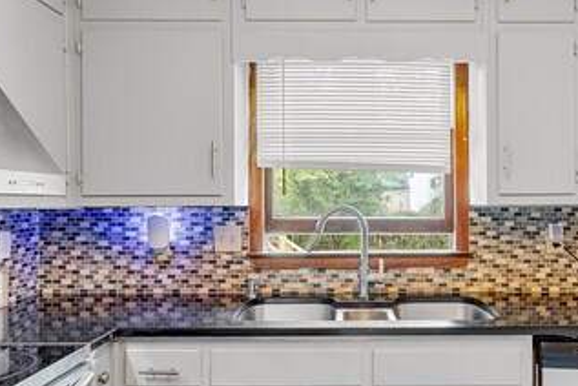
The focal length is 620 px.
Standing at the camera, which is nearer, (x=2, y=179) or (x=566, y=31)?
(x=2, y=179)

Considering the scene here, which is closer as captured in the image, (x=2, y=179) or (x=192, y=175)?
(x=2, y=179)

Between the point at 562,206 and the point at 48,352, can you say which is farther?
the point at 562,206

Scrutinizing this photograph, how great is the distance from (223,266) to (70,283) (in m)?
0.68

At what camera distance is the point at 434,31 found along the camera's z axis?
249 centimetres

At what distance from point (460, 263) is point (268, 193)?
0.93 meters

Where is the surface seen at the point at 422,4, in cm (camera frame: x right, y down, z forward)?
(54, -76, 249)

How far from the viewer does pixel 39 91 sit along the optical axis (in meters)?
2.37

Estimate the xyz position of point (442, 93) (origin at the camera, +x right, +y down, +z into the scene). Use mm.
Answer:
(676, -436, 2684)

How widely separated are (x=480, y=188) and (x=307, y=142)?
76 centimetres

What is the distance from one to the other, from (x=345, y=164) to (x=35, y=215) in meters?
1.38

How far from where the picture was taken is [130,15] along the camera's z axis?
258cm

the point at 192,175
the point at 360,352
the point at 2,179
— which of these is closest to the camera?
the point at 2,179

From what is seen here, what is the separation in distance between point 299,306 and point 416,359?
719 millimetres

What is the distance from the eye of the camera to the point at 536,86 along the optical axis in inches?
96.6

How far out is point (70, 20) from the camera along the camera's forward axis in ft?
8.49

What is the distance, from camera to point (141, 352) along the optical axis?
87.2 inches

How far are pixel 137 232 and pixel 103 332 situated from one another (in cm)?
77

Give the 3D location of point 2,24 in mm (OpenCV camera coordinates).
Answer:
(-921, -547, 2158)

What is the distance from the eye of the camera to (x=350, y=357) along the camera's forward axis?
7.07 feet

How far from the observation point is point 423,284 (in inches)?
108

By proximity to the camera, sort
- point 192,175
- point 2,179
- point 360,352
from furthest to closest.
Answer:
1. point 192,175
2. point 360,352
3. point 2,179

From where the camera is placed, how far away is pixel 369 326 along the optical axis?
214 cm
